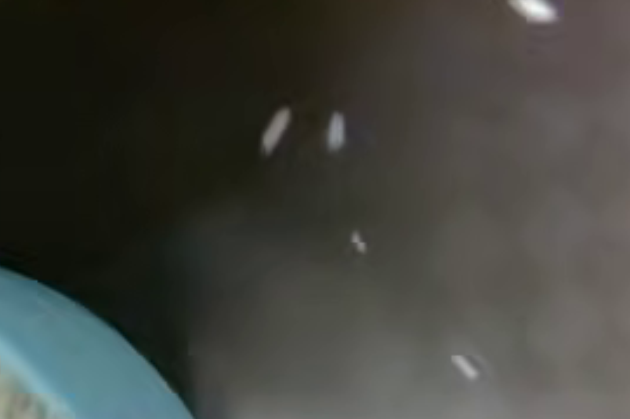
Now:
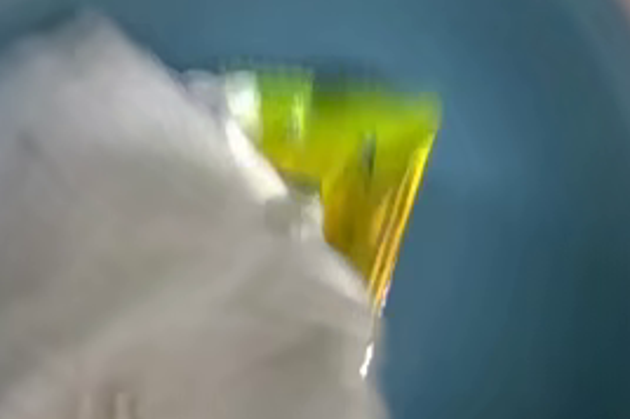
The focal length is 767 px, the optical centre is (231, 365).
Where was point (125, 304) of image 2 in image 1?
out of view
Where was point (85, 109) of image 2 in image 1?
out of view
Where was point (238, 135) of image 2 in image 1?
out of view
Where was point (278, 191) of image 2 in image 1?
out of view
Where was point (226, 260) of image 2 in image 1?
out of view
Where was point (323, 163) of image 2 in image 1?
out of view
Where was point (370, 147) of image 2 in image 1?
out of view
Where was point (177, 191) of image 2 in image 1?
out of view
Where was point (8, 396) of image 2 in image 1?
out of view
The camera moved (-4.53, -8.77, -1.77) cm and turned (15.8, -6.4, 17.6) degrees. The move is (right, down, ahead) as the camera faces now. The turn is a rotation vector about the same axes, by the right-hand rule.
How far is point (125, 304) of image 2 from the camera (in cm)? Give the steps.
Same point in image 1: out of view, so can't triangulate
Estimated depth: about 14.0 cm
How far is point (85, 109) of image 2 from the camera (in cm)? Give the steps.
Same point in image 1: out of view, so can't triangulate
Estimated depth: about 14.6 cm
